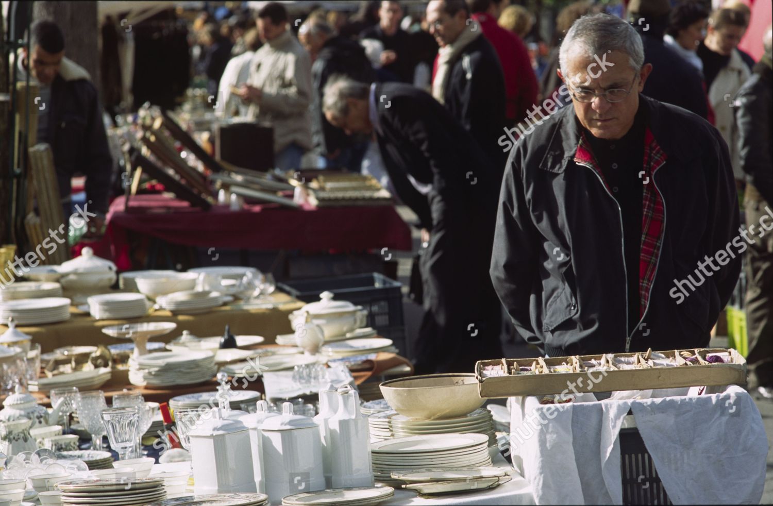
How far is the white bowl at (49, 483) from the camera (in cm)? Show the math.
Endpoints: (29, 483), (70, 475)
True size ≈ 10.4 cm
Size in the image = sqrt((70 - 29)^2 + (483 - 475)^2) = 42 px
Focal length ≈ 2080 px
Depth = focal length * true size / size in the image = 2080 * 10.4 / 42 = 515.0 cm
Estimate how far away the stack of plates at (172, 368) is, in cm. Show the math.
Endpoints: (128, 372), (215, 363)
True size ≈ 30.5 cm
Size in the image = sqrt((215 - 128)^2 + (372 - 363)^2) = 87 px
Depth = focal length * true size / size in the image = 2080 * 30.5 / 87 = 729.2 cm
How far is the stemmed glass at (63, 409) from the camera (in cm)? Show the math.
Endpoints: (65, 387), (65, 433)
True size ≈ 14.2 cm
Size in the image = 433 - 387 = 46 px
Depth = focal length * true size / size in the image = 2080 * 14.2 / 46 = 642.1 cm
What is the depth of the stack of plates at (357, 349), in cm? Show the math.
Endpoints: (321, 352), (392, 341)
True size ≈ 27.7 cm
Size in the image = sqrt((392 - 321)^2 + (352 - 341)^2) = 72 px
Depth = focal length * true size / size in the image = 2080 * 27.7 / 72 = 800.2 cm
